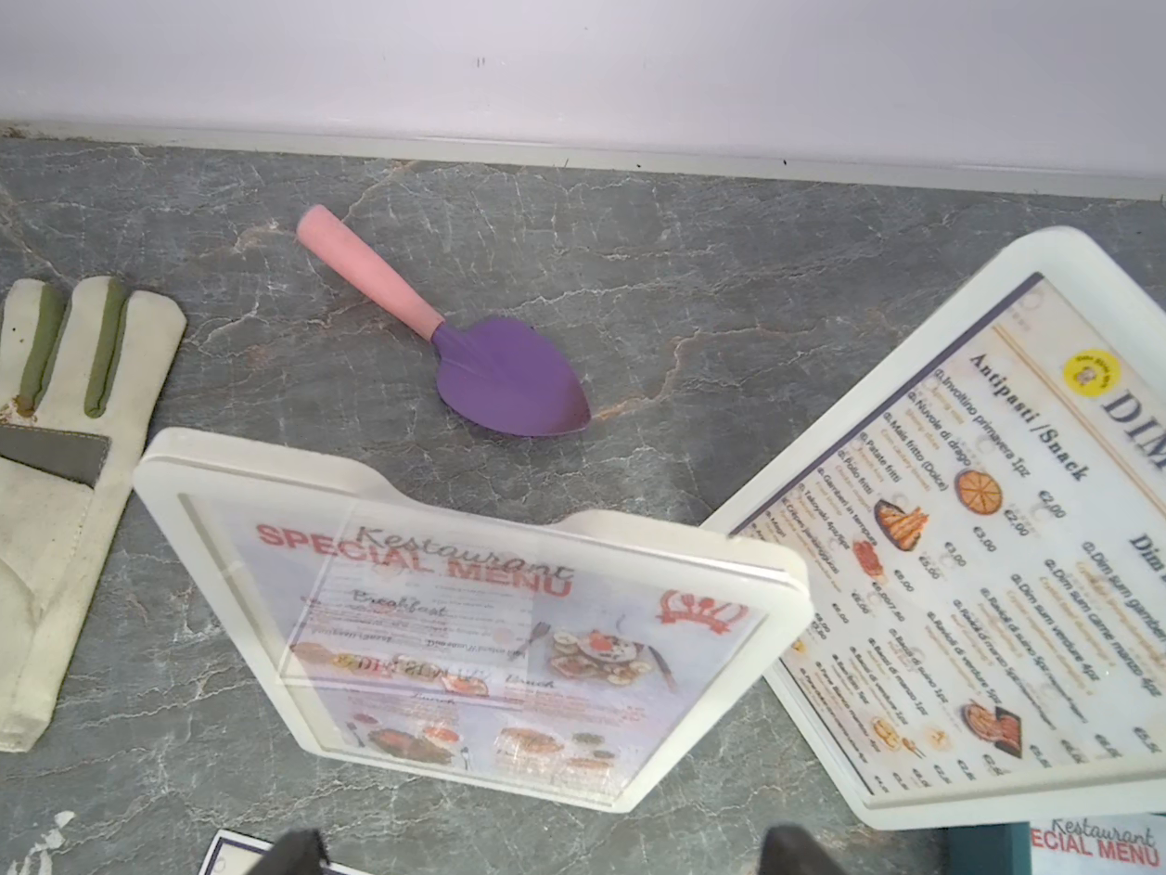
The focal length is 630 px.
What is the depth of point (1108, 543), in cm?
19.4
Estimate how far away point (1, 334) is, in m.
0.38
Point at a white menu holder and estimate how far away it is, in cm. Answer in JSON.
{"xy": [457, 647], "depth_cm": 19.7}
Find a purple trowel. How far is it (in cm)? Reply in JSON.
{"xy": [506, 379], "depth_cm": 39.0}
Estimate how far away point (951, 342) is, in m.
0.21
